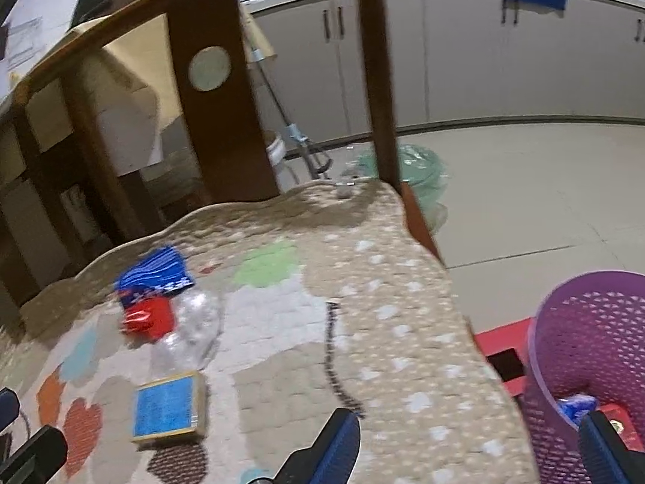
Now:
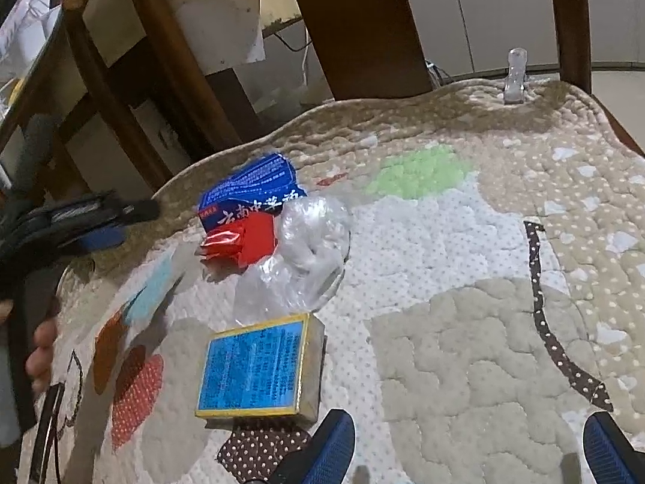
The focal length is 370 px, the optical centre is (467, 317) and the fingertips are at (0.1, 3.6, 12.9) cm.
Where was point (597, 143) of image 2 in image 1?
[390, 234]
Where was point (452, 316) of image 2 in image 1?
[279, 368]
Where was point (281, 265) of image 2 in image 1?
[179, 339]
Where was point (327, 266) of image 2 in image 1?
[207, 339]
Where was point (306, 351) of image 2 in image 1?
[197, 395]
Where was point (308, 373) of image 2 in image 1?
[199, 408]
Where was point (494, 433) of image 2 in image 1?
[301, 435]
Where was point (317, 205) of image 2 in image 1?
[199, 297]
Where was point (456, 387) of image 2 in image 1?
[281, 410]
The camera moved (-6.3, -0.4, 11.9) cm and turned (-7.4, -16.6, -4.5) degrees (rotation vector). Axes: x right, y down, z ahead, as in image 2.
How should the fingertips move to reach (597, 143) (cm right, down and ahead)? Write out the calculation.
Match in image 1: (390, 234)
Lens distortion: too large to triangulate
Depth by eye ≈ 24.7 cm
Right of the camera ≈ 9.9 cm
Down from the camera ≈ -13.2 cm
Offset = (right, down, depth) - fingertips = (9.9, -13.2, 24.7) - (0.1, 3.6, 12.9) = (9.8, -16.8, 11.8) cm
Between the fingers? no
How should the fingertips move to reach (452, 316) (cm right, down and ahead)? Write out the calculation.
Match in image 1: (279, 368)
Lens distortion: too large to triangulate
Depth by eye ≈ 19.0 cm
Right of the camera = (x - centre x) * depth / focal length = (452 - 467) * 19.0 / 370 = -0.8 cm
Down from the camera = (y - centre y) * depth / focal length = (316 - 317) * 19.0 / 370 = -0.1 cm
Offset = (right, down, depth) - fingertips = (-0.8, -0.1, 19.0) - (0.1, 3.6, 12.9) = (-0.9, -3.7, 6.1) cm
Between the fingers? no
